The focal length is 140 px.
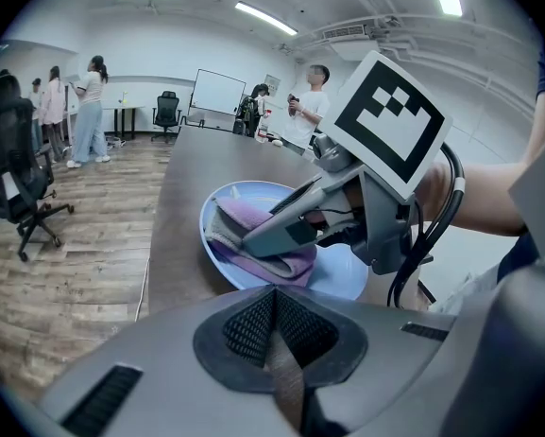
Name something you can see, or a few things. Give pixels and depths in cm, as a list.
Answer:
- plate (343, 272): 18.1 cm

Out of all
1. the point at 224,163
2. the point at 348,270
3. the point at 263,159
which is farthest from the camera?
the point at 263,159

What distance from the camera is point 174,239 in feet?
0.494

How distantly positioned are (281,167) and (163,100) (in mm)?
4050

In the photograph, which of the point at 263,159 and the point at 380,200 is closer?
the point at 380,200

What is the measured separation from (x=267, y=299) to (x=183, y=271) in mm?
102

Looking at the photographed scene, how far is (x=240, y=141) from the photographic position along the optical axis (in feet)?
2.382

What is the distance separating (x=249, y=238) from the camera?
5.45 inches

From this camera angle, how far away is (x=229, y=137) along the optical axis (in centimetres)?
73.5

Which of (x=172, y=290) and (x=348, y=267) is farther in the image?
(x=348, y=267)

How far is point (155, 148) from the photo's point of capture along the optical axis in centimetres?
225.8

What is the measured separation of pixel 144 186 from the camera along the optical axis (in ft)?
4.323

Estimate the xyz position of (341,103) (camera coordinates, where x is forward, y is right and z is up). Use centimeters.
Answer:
(7.2, 4.5, 7.5)

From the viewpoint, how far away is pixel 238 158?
462 mm

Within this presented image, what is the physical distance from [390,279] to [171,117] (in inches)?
173.70

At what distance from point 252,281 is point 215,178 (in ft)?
0.801

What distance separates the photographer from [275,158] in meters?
0.637

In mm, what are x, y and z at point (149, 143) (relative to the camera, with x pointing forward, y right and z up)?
(2386, -2762, 1685)
